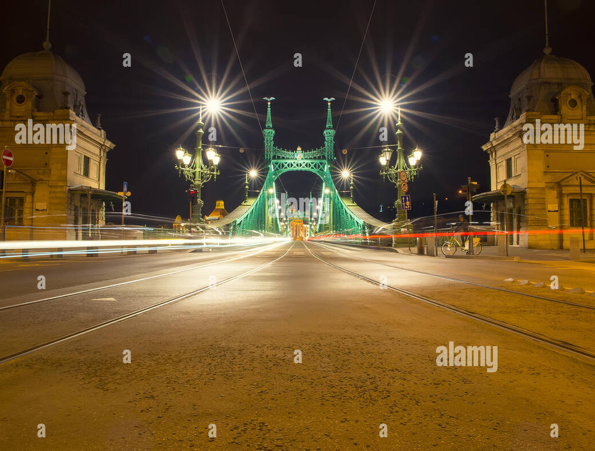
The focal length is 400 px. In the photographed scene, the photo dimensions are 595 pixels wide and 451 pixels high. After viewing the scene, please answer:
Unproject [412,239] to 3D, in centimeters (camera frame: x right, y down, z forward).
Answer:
(919, 113, 3205)

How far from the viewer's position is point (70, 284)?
8.69 metres

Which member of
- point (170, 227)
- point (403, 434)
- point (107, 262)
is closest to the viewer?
point (403, 434)

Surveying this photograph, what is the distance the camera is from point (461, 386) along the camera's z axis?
252 cm

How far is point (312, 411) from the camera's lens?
6.91ft

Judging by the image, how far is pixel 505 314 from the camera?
4969mm

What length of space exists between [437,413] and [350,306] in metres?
3.59

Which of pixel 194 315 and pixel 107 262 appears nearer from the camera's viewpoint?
pixel 194 315

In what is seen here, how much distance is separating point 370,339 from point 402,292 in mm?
3553

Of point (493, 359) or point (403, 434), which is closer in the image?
point (403, 434)

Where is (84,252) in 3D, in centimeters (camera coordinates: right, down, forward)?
(-1415, 185, 2667)

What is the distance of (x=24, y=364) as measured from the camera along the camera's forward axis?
2.99 metres

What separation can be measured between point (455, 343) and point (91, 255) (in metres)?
26.9

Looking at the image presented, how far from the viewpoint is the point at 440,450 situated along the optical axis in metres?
1.68

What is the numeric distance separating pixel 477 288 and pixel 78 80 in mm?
40207

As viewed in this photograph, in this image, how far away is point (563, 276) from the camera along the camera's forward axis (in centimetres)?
1061

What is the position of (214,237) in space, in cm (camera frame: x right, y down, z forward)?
(-693, 103, 3332)

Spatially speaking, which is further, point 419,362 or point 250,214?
point 250,214

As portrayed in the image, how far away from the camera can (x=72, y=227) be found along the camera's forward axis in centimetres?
2717

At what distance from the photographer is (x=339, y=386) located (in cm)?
251

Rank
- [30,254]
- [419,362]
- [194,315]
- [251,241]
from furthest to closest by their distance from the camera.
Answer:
[251,241] → [30,254] → [194,315] → [419,362]

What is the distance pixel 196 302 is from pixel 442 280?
5.80m

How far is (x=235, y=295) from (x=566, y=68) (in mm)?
38459
